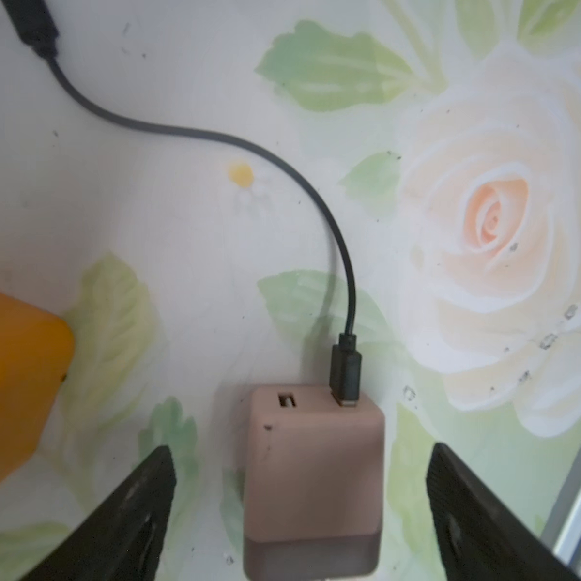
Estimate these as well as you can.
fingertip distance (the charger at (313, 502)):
0.9 centimeters.
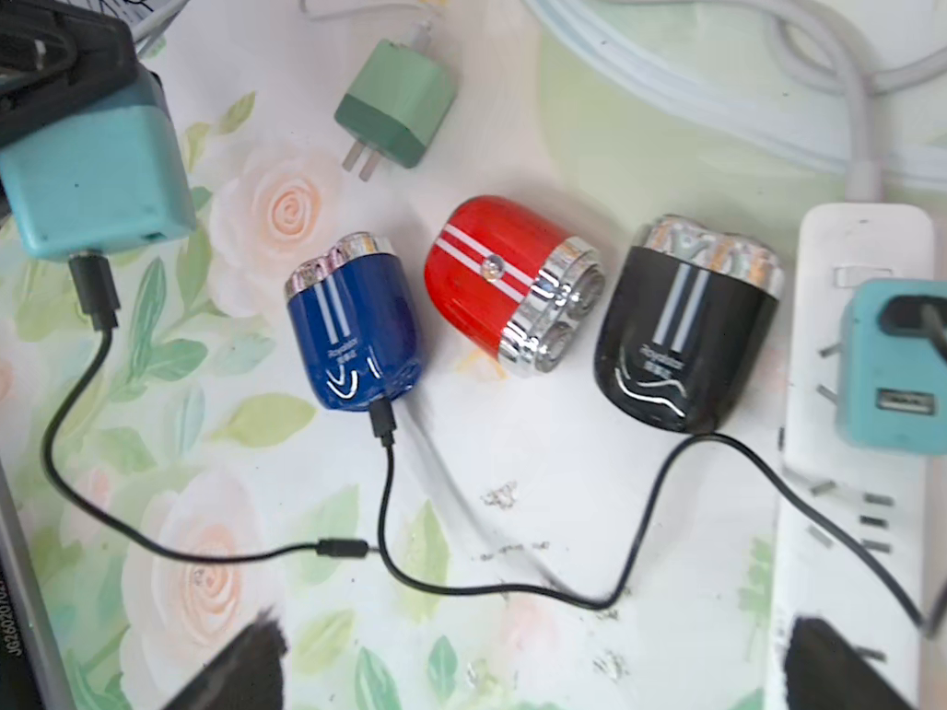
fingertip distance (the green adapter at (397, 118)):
24.2 centimeters.
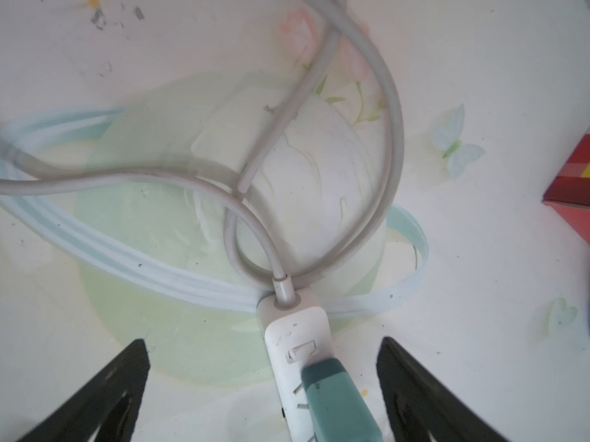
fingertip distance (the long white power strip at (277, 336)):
5.5 centimeters.
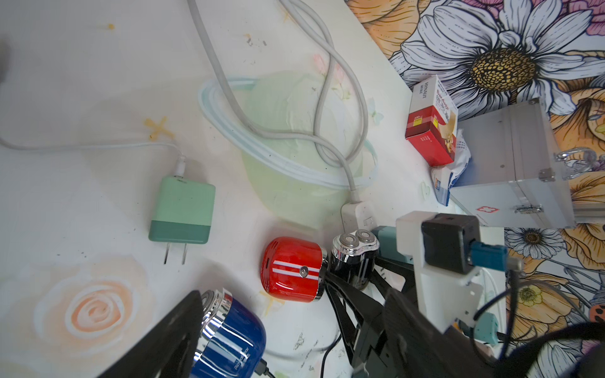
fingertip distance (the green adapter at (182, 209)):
11.3 centimeters.
